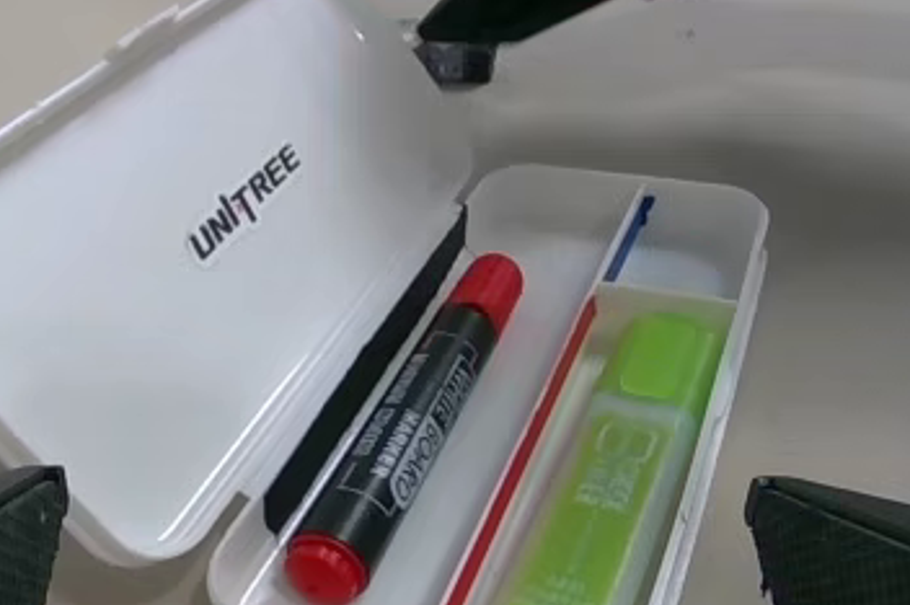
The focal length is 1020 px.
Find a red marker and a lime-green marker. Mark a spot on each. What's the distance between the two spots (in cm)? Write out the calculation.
Red marker: pixel (407, 430), depth ≈ 23.6 cm
Lime-green marker: pixel (608, 500), depth ≈ 20.8 cm
Offset across the image ≈ 4.2 cm
Depth offset = 23.6 - 20.8 = 2.8 cm
Straight-line distance = √(offset across the image² + depth offset²) = √(4.2² + 2.8²) = 5.0 cm
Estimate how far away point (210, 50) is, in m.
0.24
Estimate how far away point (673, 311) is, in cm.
25.6
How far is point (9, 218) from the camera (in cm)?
19.4
